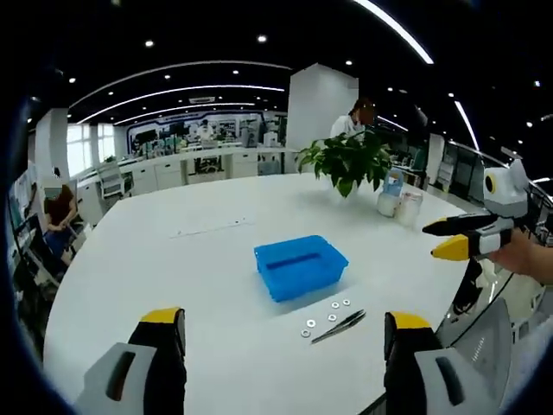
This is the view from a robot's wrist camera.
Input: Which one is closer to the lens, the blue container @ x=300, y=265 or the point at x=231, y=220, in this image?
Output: the blue container @ x=300, y=265
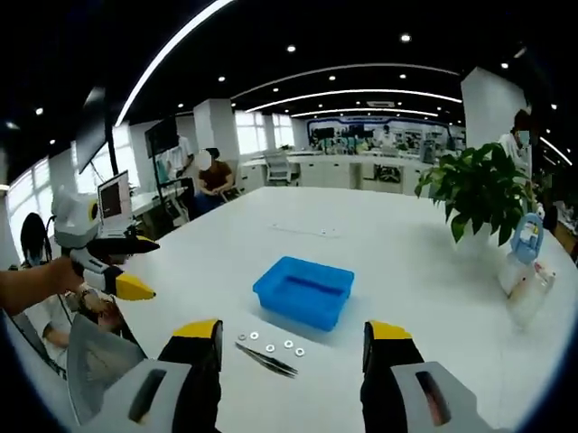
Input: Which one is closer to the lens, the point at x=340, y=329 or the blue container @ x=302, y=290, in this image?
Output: the point at x=340, y=329
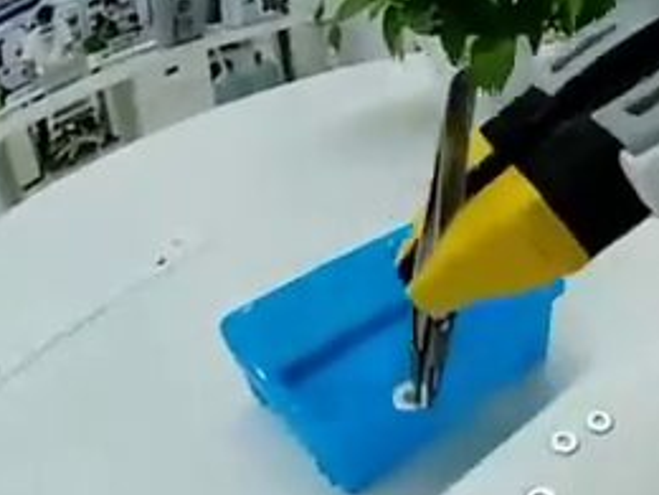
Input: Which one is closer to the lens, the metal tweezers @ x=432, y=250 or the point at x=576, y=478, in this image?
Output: the metal tweezers @ x=432, y=250
